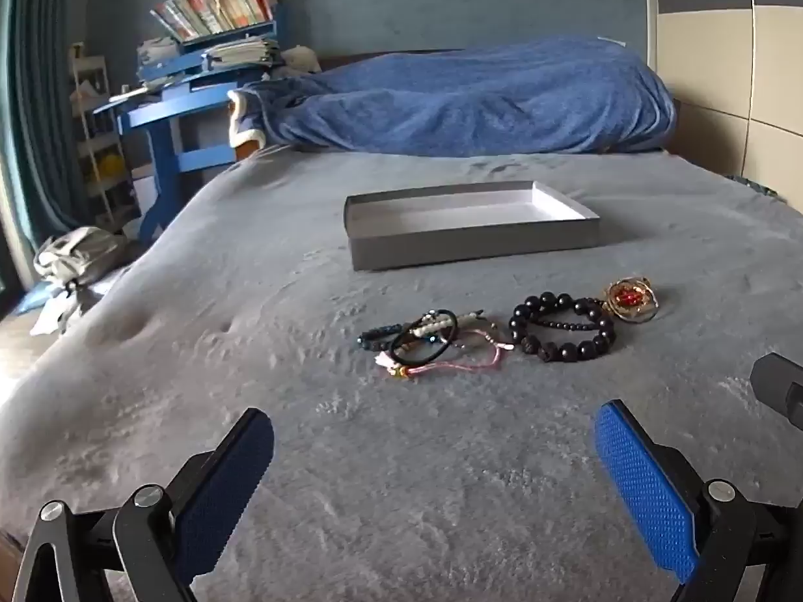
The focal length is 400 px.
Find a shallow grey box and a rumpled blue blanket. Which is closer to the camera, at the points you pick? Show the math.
Shallow grey box: at (468, 242), depth ≈ 42.1 cm
Rumpled blue blanket: at (468, 102), depth ≈ 108.9 cm
Compare the depths: 42.1 < 108.9
Closer: shallow grey box
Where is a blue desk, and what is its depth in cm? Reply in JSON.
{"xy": [163, 159], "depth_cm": 159.9}
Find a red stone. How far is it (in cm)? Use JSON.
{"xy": [630, 300], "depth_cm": 34.0}
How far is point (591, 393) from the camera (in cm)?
24.6
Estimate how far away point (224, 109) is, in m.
1.690
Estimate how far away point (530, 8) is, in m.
1.588
